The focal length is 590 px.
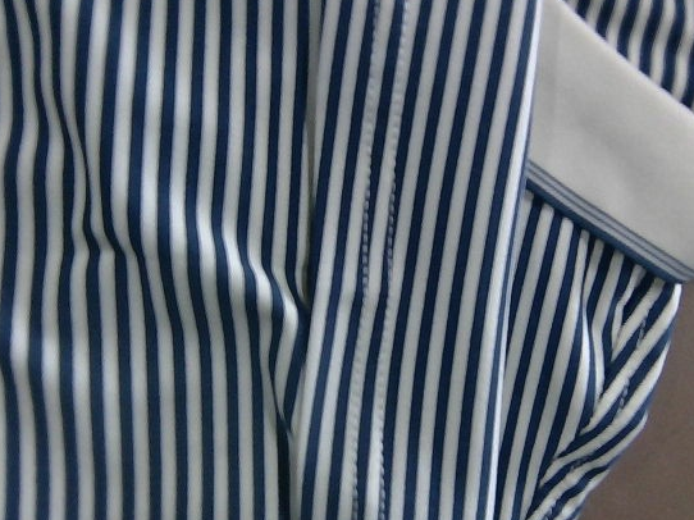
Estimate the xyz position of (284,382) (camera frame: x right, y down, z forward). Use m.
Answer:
(-0.015, 0.030, 0.143)

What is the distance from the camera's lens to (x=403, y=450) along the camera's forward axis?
0.143 m

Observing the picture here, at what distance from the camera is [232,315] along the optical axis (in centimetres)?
14.2

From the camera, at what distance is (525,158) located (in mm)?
146

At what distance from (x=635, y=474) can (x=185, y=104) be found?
15.7 cm

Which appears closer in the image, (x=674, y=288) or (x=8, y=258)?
(x=8, y=258)

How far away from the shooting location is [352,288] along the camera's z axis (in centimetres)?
14.2

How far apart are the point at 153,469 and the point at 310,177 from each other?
80 mm

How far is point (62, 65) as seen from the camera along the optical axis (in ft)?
0.436

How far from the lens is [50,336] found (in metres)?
0.138

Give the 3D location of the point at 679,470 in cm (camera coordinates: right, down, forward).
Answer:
(9.6, 6.1, 16.8)

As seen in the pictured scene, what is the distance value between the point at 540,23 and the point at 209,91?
0.084 meters

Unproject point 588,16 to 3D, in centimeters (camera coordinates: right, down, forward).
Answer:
(6.3, -6.4, 15.4)

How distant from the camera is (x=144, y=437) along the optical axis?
14.2cm

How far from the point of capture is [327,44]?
13.9 cm

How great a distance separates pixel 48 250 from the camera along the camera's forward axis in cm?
13.8

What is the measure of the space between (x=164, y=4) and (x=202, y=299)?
0.068 m

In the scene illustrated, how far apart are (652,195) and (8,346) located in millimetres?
160

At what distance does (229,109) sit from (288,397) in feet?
0.231
